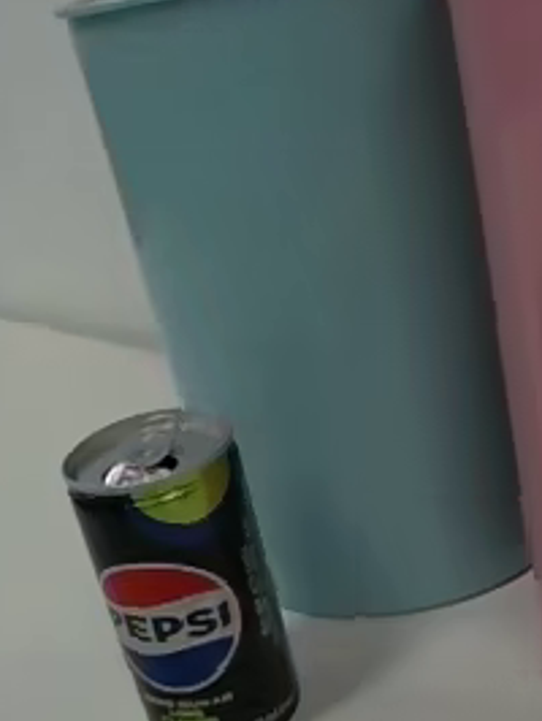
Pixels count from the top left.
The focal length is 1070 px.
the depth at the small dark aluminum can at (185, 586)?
Depth: 0.309 m.

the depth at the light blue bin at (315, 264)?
Depth: 0.340 m.

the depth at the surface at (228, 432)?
Depth: 0.319 m.

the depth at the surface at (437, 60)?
Depth: 0.320 m.

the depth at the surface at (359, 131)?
Depth: 0.323 m.

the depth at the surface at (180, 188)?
Depth: 0.348 m.

